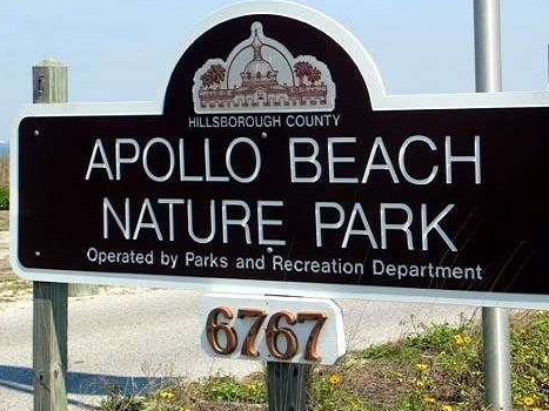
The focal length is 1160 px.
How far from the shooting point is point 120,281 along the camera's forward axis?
14.5 feet

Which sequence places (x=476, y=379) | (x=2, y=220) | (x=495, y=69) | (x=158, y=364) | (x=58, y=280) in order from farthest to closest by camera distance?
(x=2, y=220)
(x=158, y=364)
(x=476, y=379)
(x=495, y=69)
(x=58, y=280)

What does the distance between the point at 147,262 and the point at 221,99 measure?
0.68 m

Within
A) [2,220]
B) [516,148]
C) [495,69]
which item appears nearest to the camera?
[516,148]

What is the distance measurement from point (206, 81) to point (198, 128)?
0.17 meters

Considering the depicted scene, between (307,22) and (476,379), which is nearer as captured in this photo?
(307,22)

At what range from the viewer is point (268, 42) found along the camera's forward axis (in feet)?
13.4

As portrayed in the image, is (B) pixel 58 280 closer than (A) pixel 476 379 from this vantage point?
Yes

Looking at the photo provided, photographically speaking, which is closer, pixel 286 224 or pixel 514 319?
pixel 286 224

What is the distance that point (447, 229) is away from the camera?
375cm

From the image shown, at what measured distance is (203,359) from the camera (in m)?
8.62

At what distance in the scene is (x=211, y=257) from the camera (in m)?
4.21

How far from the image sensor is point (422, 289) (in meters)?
3.79

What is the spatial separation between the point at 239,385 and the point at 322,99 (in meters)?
3.30

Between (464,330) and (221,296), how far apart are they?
431 centimetres

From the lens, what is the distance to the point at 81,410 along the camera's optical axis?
6.84 metres

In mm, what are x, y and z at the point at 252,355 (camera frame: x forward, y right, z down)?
(4142, -79, 534)

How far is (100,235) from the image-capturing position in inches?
176

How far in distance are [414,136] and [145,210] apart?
1109 millimetres

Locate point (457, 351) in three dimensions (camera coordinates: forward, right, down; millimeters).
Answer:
(7360, 1163, 928)

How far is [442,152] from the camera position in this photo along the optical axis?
148 inches

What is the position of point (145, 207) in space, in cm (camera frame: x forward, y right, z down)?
(433, -48, 1)

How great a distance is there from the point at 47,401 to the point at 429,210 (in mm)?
1846
